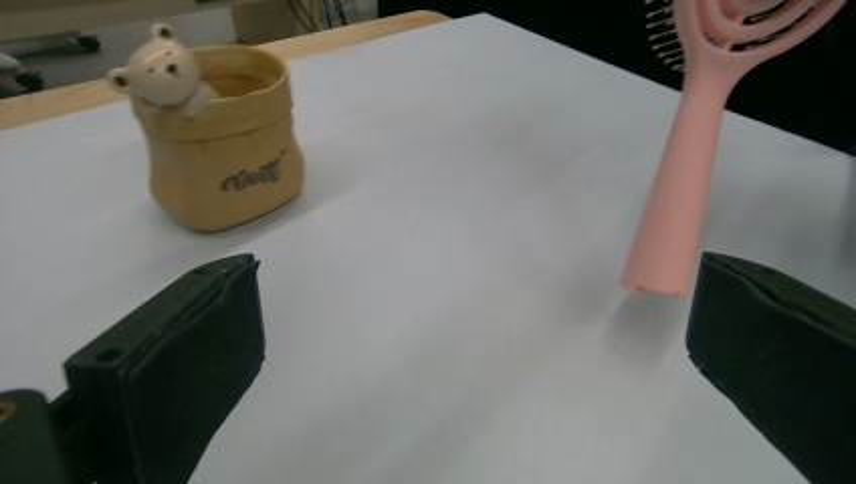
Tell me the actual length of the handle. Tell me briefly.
In real life, the handle is about 10.4 cm long.
